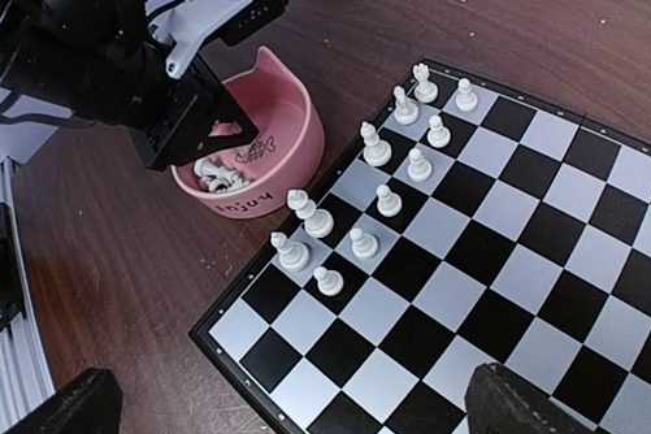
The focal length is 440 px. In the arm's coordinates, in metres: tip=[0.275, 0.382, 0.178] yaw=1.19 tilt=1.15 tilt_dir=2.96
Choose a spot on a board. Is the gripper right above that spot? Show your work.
Board: pixel (538, 257)
Where the gripper would land: (409, 430)
Offset right in the picture ≈ 0.087 m
Offset up in the picture ≈ 0.080 m
Picture right, in the arm's axes = (cos(yaw), sin(yaw)) = (cos(1.19), sin(1.19)) = (0.372, 0.928)
Picture up, in the arm's axes = (-sin(yaw), cos(yaw)) = (-0.928, 0.372)
Move = offset right × picture right + offset up × picture up = 0.087 × (0.372, 0.928) + 0.080 × (-0.928, 0.372) = (-0.042, 0.110) m
Goal = tip + move = (0.275, 0.382) + (-0.042, 0.110) = (0.233, 0.492) m
Distance to move = √((-0.042)² + 0.110²) = 0.118 m
Lined up (within 0.02 m)? 0.118 ≥ 0.02, so no
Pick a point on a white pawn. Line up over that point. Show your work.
White pawn: pixel (377, 153)
Where the gripper would land: (409, 430)
Offset right in the picture ≈ 0.005 m (measured in the arm's xy plane; from this camera angle, the point appears left of the landing spot)
Offset up in the picture ≈ 0.178 m
Picture right, in the arm's axes = (cos(yaw), sin(yaw)) = (cos(1.19), sin(1.19)) = (0.372, 0.928)
Picture up, in the arm's axes = (-sin(yaw), cos(yaw)) = (-0.928, 0.372)
Move = offset right × picture right + offset up × picture up = 0.005 × (0.372, 0.928) + 0.178 × (-0.928, 0.372) = (-0.163, 0.071) m
Goal = tip + move = (0.275, 0.382) + (-0.163, 0.071) = (0.112, 0.453) m
Distance to move = √((-0.163)² + 0.071²) = 0.178 m
Lined up before the move (within 0.02 m)? 0.178 ≥ 0.02, so no
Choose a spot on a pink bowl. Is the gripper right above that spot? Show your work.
Pink bowl: pixel (282, 126)
Where the gripper would land: (409, 430)
Offset right in the picture ≈ -0.070 m
Offset up in the picture ≈ 0.243 m
Picture right, in the arm's axes = (cos(yaw), sin(yaw)) = (cos(1.19), sin(1.19)) = (0.372, 0.928)
Picture up, in the arm's axes = (-sin(yaw), cos(yaw)) = (-0.928, 0.372)
Move = offset right × picture right + offset up × picture up = -0.070 × (0.372, 0.928) + 0.243 × (-0.928, 0.372) = (-0.252, 0.025) m
Goal = tip + move = (0.275, 0.382) + (-0.252, 0.025) = (0.023, 0.407) m
Distance to move = √((-0.252)² + 0.025²) = 0.253 m
Lined up (within 0.02 m)? 0.253 ≥ 0.02, so no
